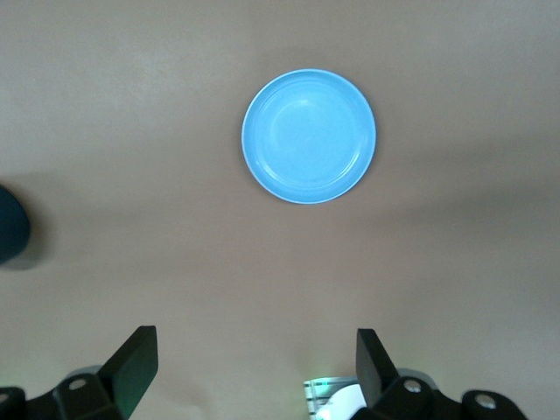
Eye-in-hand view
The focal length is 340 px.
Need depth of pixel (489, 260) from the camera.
561 mm
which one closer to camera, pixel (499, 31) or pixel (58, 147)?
pixel (499, 31)
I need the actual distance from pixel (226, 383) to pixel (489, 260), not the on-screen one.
548 mm
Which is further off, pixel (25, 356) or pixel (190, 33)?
pixel (25, 356)
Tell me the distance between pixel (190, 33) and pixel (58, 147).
296 mm
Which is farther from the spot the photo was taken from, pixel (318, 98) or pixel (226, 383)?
pixel (226, 383)
